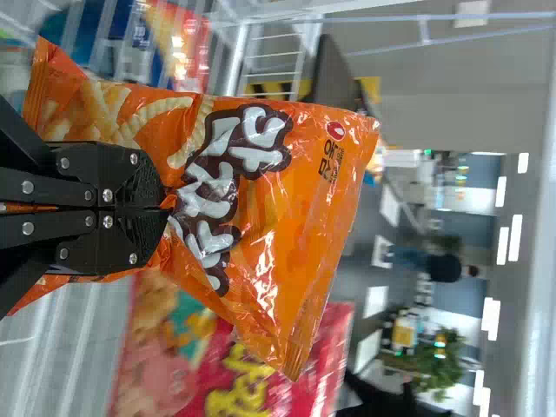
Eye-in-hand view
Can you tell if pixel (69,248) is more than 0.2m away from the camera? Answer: No
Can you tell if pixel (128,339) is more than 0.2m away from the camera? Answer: Yes
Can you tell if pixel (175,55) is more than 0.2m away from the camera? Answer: Yes
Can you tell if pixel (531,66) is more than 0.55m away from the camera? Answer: Yes
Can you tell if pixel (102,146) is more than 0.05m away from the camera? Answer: Yes
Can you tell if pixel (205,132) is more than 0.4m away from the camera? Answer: No
